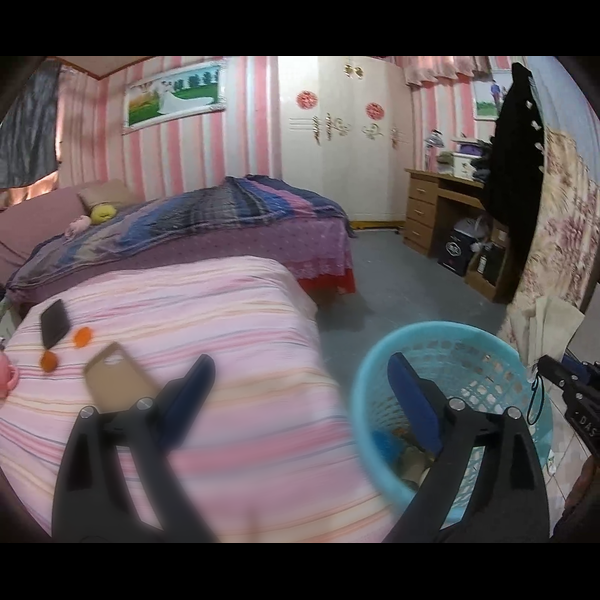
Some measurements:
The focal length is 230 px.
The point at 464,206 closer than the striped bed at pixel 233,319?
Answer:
Nope.
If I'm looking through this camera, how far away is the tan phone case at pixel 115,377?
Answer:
Approx. 0.194 metres.
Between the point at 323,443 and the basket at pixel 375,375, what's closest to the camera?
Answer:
The point at 323,443.
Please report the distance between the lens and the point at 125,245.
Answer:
Approx. 0.728 metres.
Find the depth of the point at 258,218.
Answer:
Approx. 0.828 metres.
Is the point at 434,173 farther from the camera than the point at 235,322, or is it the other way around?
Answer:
The point at 434,173.
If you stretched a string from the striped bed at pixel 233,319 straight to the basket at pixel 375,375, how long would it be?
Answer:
Approx. 0.181 metres.
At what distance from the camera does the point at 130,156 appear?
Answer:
Approx. 1.847 metres.
